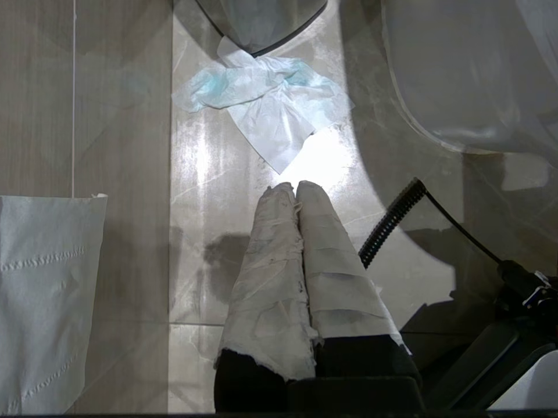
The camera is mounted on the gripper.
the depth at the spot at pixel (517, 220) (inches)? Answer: 24.0 in
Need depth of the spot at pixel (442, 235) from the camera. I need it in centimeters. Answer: 60.9 cm
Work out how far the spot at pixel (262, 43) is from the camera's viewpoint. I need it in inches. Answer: 22.0 in
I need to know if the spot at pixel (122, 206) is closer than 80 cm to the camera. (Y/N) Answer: Y
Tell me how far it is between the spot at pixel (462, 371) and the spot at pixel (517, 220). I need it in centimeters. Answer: 30.7 cm
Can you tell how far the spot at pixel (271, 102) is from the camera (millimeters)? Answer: 596 mm
